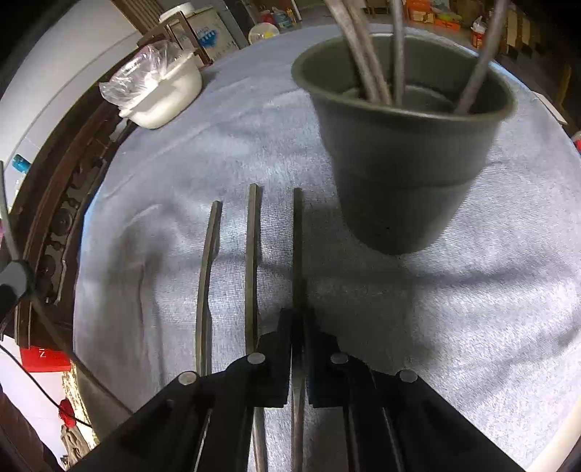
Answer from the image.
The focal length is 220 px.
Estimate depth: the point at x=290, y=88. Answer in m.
0.220 m.

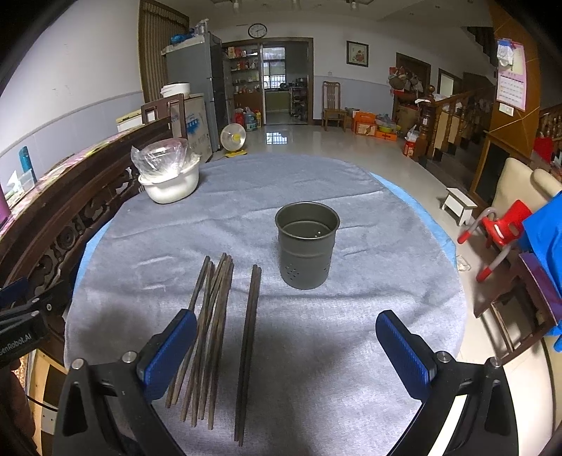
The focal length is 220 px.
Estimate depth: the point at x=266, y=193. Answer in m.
0.524 m.

